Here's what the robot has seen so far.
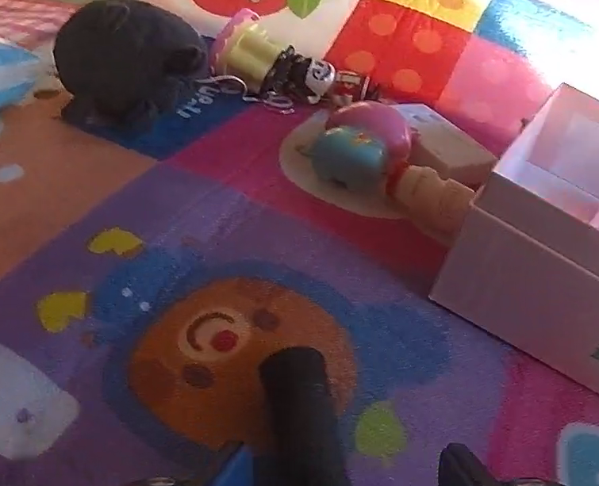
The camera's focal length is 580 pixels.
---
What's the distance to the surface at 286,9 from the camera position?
Approx. 491 millimetres.
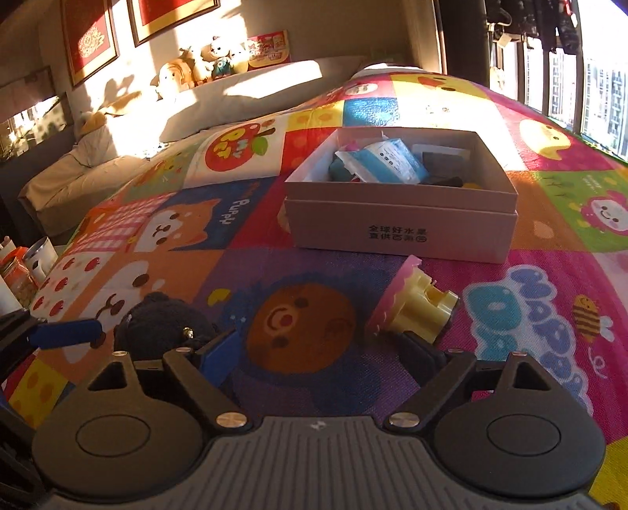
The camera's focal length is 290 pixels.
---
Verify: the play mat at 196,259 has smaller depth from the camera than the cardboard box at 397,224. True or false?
False.
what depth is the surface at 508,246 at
Approx. 210 millimetres.
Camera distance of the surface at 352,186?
Approx. 227 millimetres.
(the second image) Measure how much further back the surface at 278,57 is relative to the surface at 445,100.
Approx. 888 millimetres.
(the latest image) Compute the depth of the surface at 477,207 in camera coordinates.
Approx. 201 millimetres.
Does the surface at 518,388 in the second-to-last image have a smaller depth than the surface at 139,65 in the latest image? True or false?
True.
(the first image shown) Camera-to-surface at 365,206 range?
Approx. 312 millimetres.
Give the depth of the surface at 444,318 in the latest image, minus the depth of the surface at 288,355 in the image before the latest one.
-47 millimetres.
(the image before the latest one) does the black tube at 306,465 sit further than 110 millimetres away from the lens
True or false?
True.
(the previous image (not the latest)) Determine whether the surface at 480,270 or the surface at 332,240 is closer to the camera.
The surface at 480,270.
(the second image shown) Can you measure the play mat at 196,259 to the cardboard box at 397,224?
Approx. 210 millimetres.
